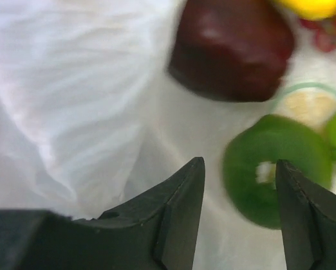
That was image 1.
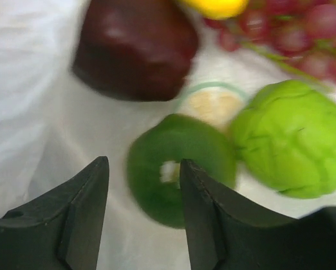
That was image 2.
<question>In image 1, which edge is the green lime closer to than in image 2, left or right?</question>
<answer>right</answer>
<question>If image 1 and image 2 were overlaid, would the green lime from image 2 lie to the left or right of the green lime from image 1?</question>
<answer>left</answer>
